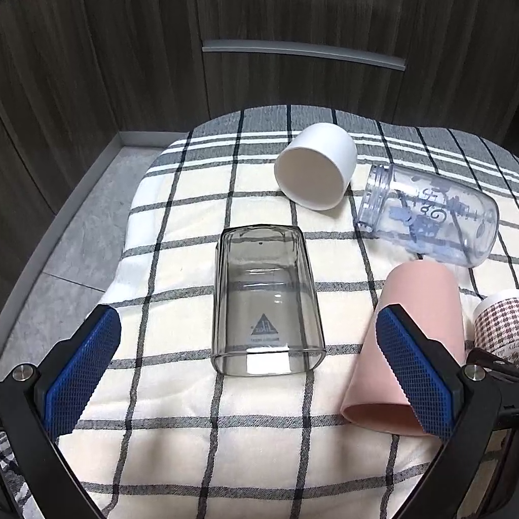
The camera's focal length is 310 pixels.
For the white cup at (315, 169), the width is 8.3 cm.
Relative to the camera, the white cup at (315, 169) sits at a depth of 26.1 cm.
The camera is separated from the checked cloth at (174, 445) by 16.0 cm.
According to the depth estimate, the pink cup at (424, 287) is 17.2 cm from the camera.
